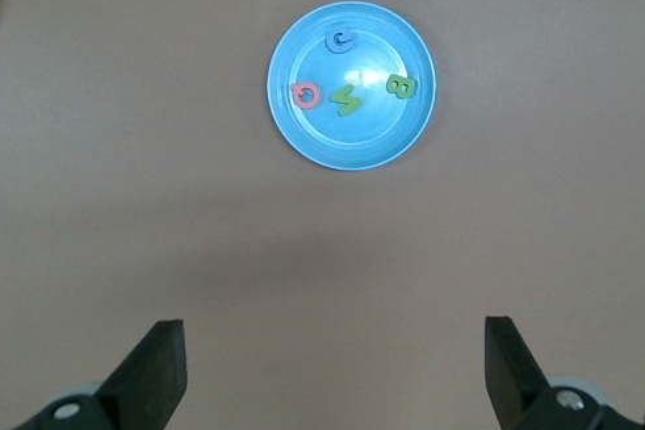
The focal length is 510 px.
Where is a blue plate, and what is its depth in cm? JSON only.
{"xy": [378, 133], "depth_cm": 61.9}
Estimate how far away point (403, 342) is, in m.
0.631
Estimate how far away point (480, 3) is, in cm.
62.0
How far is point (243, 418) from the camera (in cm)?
63.5
